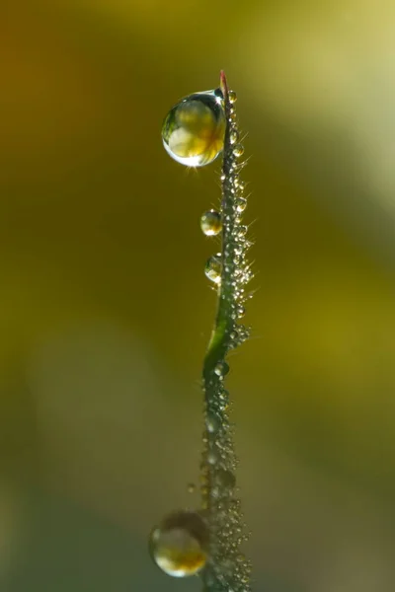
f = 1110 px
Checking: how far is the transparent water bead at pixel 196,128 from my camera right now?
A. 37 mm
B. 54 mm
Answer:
A. 37 mm
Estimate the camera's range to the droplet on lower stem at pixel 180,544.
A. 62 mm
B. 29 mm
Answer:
B. 29 mm
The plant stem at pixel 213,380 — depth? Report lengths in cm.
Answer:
2.9 cm
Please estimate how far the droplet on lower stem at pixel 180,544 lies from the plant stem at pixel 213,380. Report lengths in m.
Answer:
0.004 m
